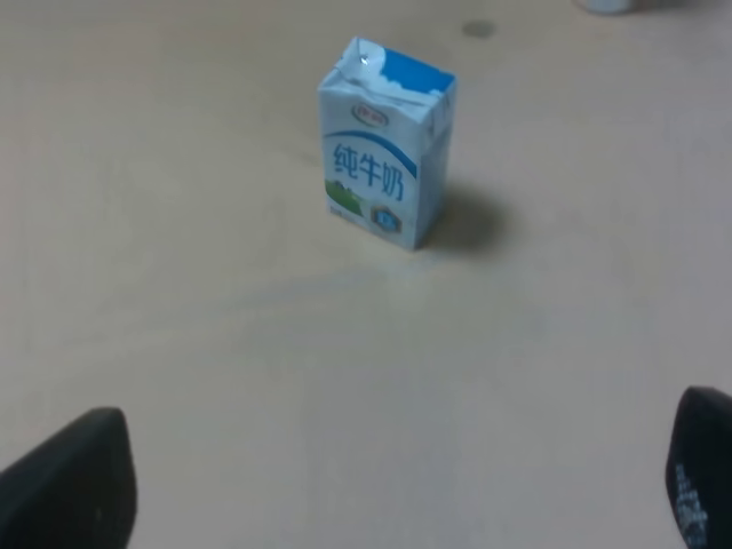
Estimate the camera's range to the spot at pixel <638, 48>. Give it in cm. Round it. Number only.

52

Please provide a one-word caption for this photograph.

Milk

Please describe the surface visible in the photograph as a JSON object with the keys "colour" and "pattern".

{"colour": "beige-grey", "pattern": "plain"}

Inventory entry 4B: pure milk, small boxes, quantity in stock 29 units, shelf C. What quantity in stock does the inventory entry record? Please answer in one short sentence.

The inventory entry records 29 units in stock.

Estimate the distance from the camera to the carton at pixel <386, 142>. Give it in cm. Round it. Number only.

36

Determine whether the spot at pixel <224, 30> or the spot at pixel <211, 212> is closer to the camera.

spot at pixel <211, 212>

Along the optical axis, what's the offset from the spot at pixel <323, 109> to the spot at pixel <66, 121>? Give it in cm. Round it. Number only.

12

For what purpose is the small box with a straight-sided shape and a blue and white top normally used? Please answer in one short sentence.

It is normally used to hold a drink, such as milk.

